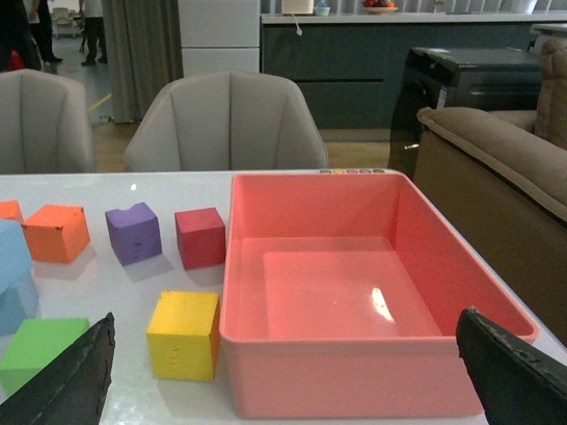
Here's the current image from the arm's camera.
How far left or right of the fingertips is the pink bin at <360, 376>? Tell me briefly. Just about 9.2 cm to the right.
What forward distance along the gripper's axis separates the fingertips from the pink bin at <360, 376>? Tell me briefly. Close to 15.1 cm.
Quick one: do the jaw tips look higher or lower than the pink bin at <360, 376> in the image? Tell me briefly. In the image, the jaw tips appear higher than the pink bin at <360, 376>.
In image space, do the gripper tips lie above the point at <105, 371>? Yes.
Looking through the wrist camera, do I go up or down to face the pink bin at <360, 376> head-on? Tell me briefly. In the picture, down.
